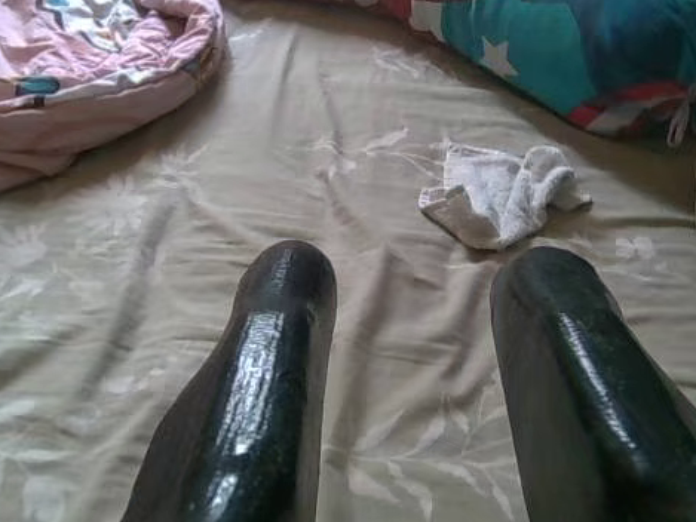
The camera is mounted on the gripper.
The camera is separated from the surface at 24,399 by 403 mm.
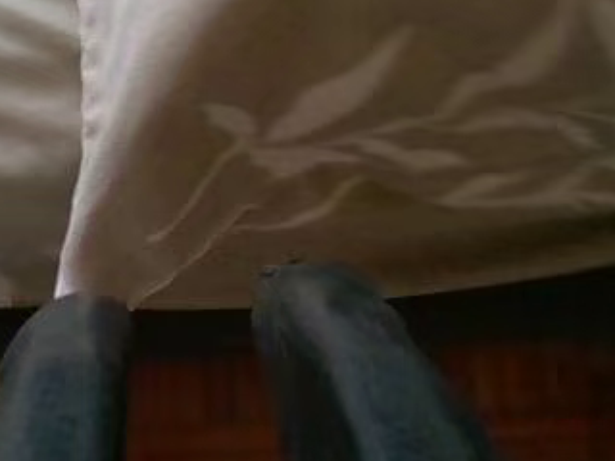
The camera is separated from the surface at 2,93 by 181 mm.
